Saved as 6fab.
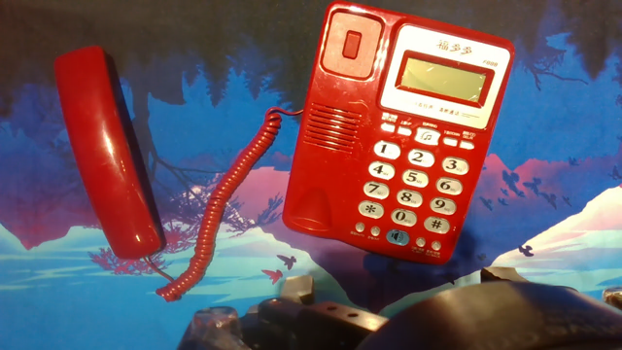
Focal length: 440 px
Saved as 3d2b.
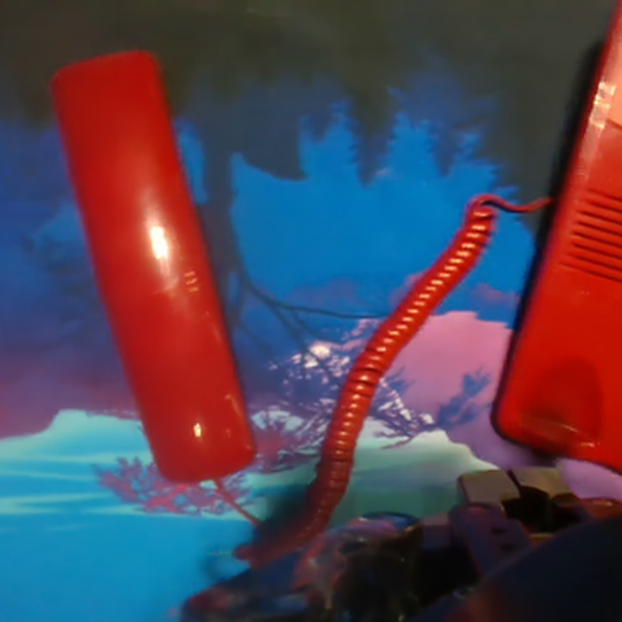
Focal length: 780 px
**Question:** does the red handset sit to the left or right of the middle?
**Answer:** left

